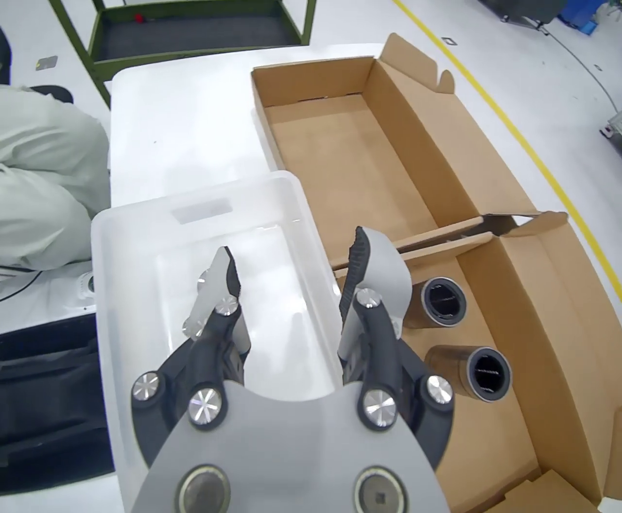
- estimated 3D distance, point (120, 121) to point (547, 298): 0.684 metres
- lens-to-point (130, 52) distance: 0.683 metres
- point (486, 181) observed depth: 0.345 metres
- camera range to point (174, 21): 0.777 metres
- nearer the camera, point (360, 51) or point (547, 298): Point (547, 298)
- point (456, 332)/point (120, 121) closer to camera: Point (456, 332)
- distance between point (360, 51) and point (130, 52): 0.719 metres
